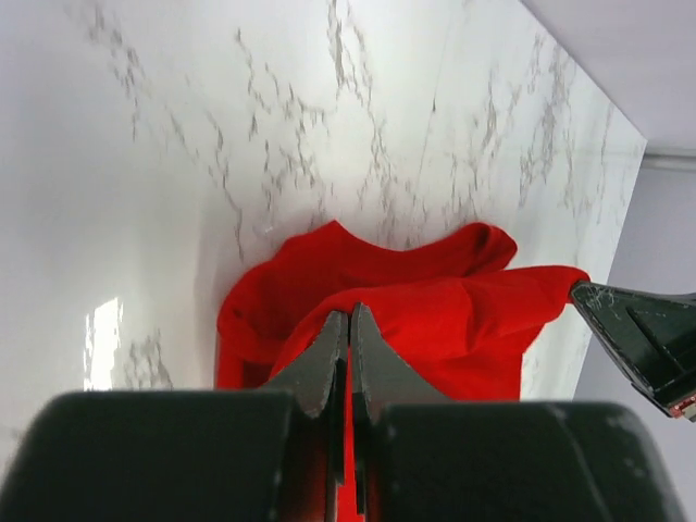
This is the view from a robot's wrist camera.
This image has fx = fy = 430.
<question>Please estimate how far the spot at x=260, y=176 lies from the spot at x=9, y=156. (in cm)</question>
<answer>8.5 cm.</answer>
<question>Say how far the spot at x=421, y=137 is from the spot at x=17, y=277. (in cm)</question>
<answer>20.4 cm.</answer>
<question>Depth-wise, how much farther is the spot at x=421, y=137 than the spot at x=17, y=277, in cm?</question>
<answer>12.0 cm.</answer>
